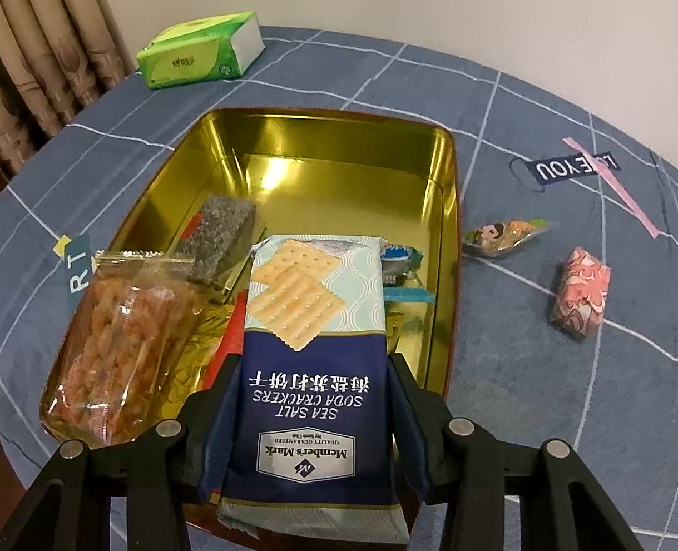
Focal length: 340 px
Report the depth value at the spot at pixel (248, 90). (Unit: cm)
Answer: 31.3 cm, roughly.
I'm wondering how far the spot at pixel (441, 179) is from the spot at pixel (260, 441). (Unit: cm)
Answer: That's roughly 19.3 cm.
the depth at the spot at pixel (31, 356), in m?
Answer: Looks like 0.169 m.
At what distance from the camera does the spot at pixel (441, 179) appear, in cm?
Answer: Its depth is about 21.9 cm.
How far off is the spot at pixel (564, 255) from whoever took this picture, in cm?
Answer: Maybe 20.4 cm.
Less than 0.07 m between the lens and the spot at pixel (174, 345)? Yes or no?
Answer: no
